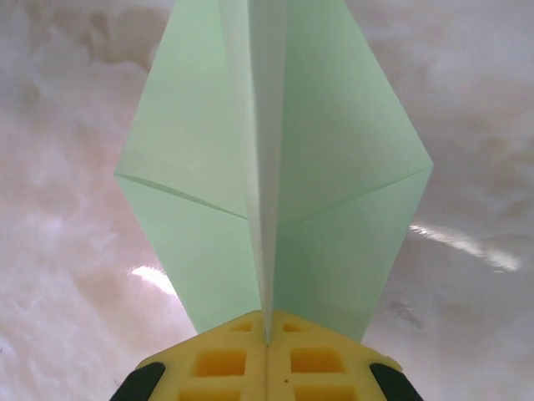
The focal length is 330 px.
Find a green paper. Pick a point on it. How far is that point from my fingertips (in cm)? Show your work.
Where the fingertips would meet: at (269, 328), depth ≈ 9.3 cm
Green paper: at (284, 171), depth ≈ 8.0 cm
Forward = object depth − fingertip depth = 8.0 − 9.3 = -1.3 cm
Right of the fingertips ≈ 0.4 cm
Down from the fingertips ≈ -4.3 cm
Distance = √(forward² + right² + down²) = √((-1.3)² + 0.4² + (-4.3)²) = 4.5 cm
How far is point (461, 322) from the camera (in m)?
0.120
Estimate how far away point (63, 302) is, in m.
0.156
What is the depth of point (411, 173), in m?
0.084
